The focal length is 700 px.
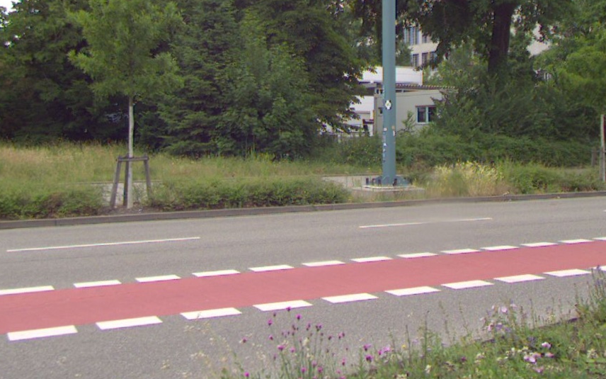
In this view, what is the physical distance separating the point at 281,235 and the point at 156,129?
16.4m

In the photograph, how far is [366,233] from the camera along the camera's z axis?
1093 centimetres

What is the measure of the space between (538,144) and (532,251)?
1936cm

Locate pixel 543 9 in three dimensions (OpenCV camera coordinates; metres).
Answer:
(9.23, -6.69, 27.01)

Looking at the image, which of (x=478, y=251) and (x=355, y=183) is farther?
(x=355, y=183)

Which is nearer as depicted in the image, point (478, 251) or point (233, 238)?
point (478, 251)

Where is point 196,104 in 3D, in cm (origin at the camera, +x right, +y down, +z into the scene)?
(-414, -313, 2652)

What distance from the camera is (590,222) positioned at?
39.8 feet

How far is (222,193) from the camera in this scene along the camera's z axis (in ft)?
49.5

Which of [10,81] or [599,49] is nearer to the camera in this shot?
[599,49]

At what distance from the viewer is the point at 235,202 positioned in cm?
1490

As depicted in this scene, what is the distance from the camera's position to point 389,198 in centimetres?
1657

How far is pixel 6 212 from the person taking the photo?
1303 centimetres

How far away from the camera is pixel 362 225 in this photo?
471 inches

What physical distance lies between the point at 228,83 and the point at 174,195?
511 inches

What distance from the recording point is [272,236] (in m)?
10.5

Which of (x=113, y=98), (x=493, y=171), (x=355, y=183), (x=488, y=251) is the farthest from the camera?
(x=113, y=98)

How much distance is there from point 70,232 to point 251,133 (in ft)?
48.0

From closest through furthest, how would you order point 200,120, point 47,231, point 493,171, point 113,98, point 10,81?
point 47,231
point 493,171
point 200,120
point 10,81
point 113,98

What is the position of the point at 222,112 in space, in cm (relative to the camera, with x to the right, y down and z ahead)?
(-290, -266, 2471)

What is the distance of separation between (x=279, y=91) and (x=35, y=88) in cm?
1371

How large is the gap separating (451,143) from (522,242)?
15899 mm

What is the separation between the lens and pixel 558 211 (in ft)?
45.6
